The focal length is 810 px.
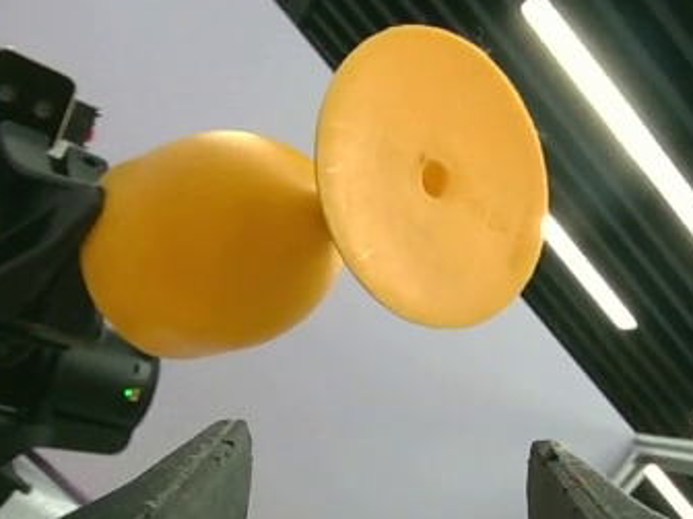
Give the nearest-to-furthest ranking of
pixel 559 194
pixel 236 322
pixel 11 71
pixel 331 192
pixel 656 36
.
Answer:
pixel 331 192
pixel 236 322
pixel 11 71
pixel 656 36
pixel 559 194

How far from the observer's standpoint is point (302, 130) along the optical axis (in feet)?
3.162

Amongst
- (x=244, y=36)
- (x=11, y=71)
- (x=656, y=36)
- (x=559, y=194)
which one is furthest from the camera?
(x=559, y=194)

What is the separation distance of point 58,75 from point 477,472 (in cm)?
72.0

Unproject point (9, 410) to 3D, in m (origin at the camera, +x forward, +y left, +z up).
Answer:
(0.436, 0.182, -0.082)

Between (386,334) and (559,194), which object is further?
(559,194)

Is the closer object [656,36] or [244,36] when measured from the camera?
[244,36]

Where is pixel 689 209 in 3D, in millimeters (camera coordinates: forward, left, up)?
(2532, -1092, 160)

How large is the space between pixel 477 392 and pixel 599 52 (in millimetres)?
1777

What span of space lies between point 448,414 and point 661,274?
225.5cm

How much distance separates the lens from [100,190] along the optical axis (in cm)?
30.7

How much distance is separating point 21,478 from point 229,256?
244 millimetres

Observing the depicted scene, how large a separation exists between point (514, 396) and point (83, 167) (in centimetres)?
72.4

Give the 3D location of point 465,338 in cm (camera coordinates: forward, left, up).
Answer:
(99.0, -14.7, -9.9)

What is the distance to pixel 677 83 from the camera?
233.0cm

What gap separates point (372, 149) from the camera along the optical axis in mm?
190

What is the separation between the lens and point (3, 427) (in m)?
0.415

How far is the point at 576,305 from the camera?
11.911ft

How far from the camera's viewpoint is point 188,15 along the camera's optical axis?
0.944 metres

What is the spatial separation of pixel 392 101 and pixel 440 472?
82.6 cm

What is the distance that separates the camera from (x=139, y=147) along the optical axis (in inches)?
35.88

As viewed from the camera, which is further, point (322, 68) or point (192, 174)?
point (322, 68)

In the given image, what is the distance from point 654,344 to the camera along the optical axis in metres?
3.358
